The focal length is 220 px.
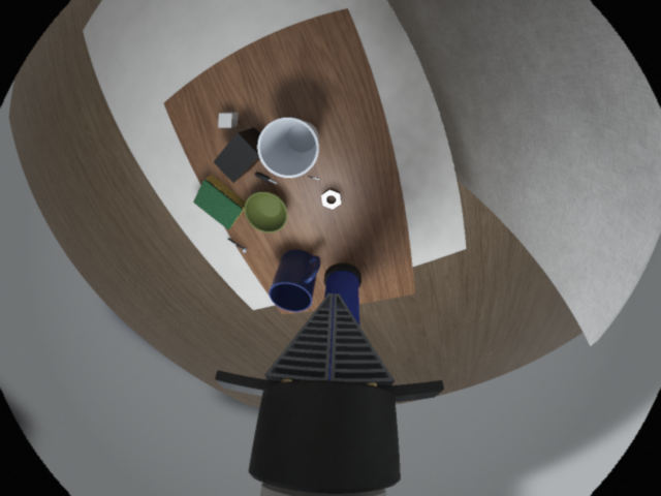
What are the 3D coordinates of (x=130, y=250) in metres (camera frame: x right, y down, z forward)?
(-1.935, 0.025, 1.547)

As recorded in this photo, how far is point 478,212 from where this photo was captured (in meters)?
1.116

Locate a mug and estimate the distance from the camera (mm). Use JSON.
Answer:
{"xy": [297, 275], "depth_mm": 434}

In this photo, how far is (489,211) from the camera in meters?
1.102

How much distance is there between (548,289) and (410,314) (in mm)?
1591

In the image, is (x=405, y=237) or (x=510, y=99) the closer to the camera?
(x=510, y=99)

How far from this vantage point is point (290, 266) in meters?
0.452

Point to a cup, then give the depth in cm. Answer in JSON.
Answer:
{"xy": [288, 147], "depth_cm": 35.6}

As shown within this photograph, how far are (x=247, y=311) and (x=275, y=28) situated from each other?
1.963m

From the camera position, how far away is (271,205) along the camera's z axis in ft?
1.416

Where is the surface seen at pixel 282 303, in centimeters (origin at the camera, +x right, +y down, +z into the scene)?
(-10.6, 12.1, 47.2)

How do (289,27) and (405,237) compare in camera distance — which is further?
(405,237)

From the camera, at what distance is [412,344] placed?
6.533 ft

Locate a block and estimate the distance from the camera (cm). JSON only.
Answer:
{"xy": [240, 154], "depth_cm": 30.8}

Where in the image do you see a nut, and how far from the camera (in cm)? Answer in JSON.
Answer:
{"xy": [331, 203], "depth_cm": 41.5}

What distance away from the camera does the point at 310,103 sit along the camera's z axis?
31.6cm

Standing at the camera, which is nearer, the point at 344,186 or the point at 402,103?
the point at 402,103

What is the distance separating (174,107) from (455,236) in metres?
0.665

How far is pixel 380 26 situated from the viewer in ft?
0.732

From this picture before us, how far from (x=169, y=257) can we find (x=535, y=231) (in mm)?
2151

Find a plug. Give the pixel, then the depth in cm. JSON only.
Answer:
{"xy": [264, 177], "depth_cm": 39.0}

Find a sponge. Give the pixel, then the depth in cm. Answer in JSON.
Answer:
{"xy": [219, 202], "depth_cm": 40.3}

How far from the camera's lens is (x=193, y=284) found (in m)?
1.702
